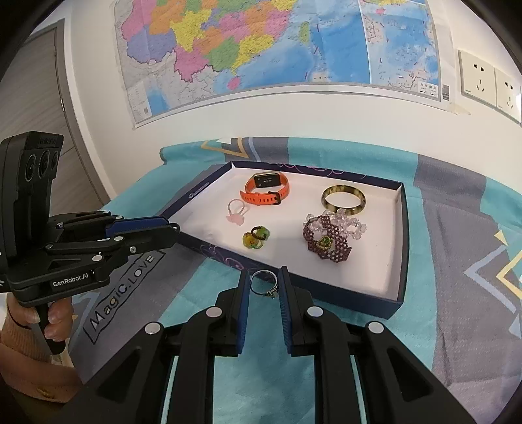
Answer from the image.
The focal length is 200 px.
<question>I'd like to know the width of the orange smartwatch at <261, 180>. Measure in mm.</question>
<answer>About 68 millimeters</answer>
<question>Need to know the nearer one: the dark blue shallow box at <383, 307> or the pink charm at <236, 218>.</question>
<answer>The dark blue shallow box</answer>
<question>The orange smartwatch at <261, 180> — depth? Measure in mm.</question>
<answer>About 307 millimeters</answer>
<question>I want to know how far the dark blue shallow box at <383, 307> is from the pink charm at <236, 218>. Measure in mm.</question>
<answer>About 205 millimeters</answer>
